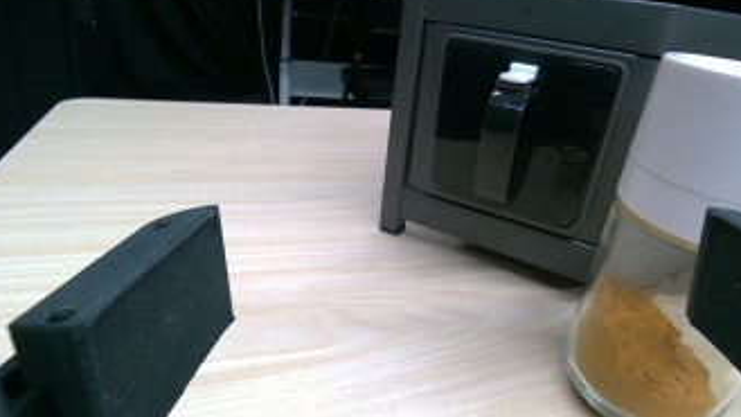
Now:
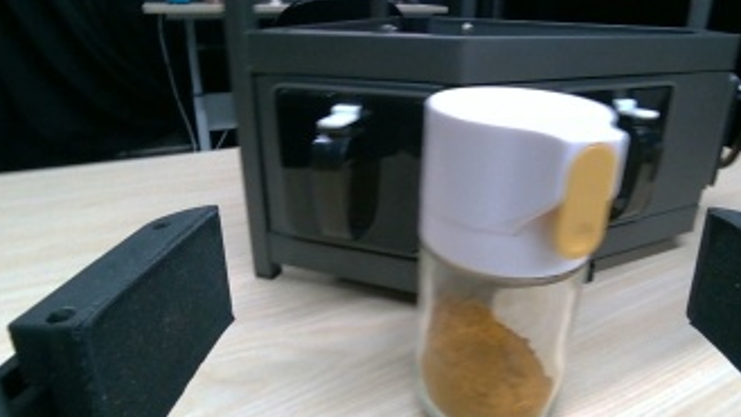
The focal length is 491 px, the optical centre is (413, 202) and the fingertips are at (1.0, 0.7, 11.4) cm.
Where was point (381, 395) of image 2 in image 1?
[522, 366]
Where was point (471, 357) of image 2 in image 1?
[639, 341]
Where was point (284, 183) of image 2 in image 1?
[435, 137]
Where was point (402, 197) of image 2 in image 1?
[554, 170]
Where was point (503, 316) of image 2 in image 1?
[663, 307]
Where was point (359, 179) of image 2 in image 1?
[520, 144]
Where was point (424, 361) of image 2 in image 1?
[581, 337]
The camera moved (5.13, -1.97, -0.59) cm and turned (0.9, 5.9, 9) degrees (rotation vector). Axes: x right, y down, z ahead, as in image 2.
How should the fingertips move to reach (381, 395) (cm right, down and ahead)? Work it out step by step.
Same point in image 1: (522, 366)
Lens distortion: small
With the camera's turn undone = (522, 366) rotated by (-0.9, -5.9, -9) degrees = (495, 356)
Shift in x = 495 - 381 = 114 px
Pixels from centre = 495 - 413 = 82 px
Depth = (focal length * move right - pixels from centre * move ahead) / shift = (491 * 5.13 - 82 * (-0.59)) / 114 = (2518.83 - (-48.38)) / 114 = 2567.21 / 114 = 22.5 cm
Right of the camera = (x - centre x) * depth / focal length = (381 - 413) * 22.5 / 491 = -1.5 cm
Down from the camera = (y - centre y) * depth / focal length = (395 - 202) * 22.5 / 491 = 8.8 cm
From the fingertips = (right, down, depth) - fingertips = (-1.5, 8.8, 22.5) - (1.0, 0.7, 11.4) = (-2.5, 8.1, 11.1) cm
Between the fingers? no
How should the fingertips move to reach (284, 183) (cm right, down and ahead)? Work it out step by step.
Same point in image 1: (435, 137)
Lens distortion: small
With the camera's turn undone = (435, 137) rotated by (-0.9, -5.9, -9) degrees = (375, 146)
Shift in x = 375 - 284 = 91 px
Pixels from centre = 375 - 413 = -38 px
Depth = (focal length * move right - pixels from centre * move ahead) / shift = (491 * 5.13 - (-38) * (-0.59)) / 91 = (2518.83 - 22.42) / 91 = 2496.41 / 91 = 27.4 cm
Right of the camera = (x - centre x) * depth / focal length = (284 - 413) * 27.4 / 491 = -7.2 cm
Down from the camera = (y - centre y) * depth / focal length = (183 - 202) * 27.4 / 491 = -1.1 cm
From the fingertips = (right, down, depth) - fingertips = (-7.2, -1.1, 27.4) - (1.0, 0.7, 11.4) = (-8.2, -1.8, 16.0) cm
Between the fingers? no
